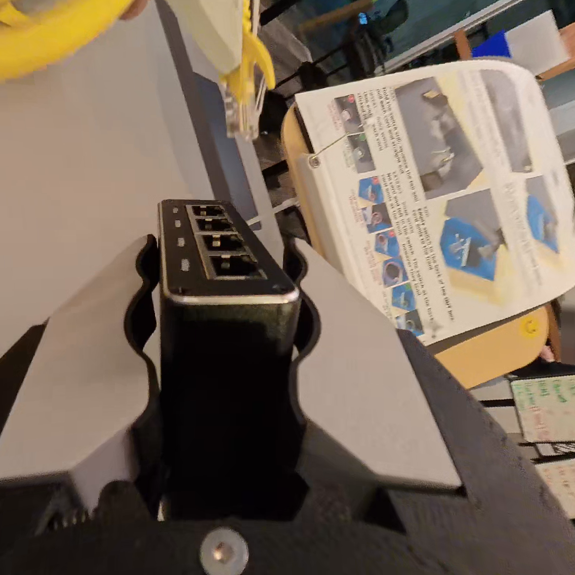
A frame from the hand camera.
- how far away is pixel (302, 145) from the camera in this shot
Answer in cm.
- 40.6 cm.
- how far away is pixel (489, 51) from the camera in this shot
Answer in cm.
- 149.1 cm.
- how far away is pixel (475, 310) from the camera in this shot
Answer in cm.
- 46.2 cm.
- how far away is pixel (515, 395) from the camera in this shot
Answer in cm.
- 143.1 cm.
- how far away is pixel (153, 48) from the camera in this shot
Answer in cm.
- 50.6 cm.
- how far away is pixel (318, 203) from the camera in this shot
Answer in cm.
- 39.2 cm.
